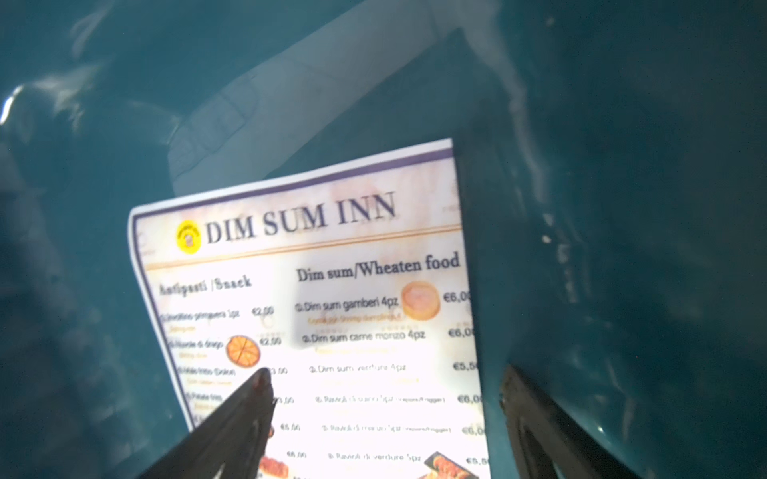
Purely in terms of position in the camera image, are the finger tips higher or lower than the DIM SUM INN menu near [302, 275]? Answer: The finger tips are lower in the camera image.
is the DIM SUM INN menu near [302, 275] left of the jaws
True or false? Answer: true
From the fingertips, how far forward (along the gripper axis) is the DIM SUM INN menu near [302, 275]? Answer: The DIM SUM INN menu near [302, 275] is 2.1 cm ahead.
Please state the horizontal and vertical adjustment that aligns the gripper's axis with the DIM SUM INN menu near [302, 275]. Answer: The alignment correction needed for the DIM SUM INN menu near [302, 275] in the tool frame is 3.2 cm to the left and 2.9 cm up.
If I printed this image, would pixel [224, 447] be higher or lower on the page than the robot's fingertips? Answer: In the image, pixel [224, 447] appears lower than the robot's fingertips.
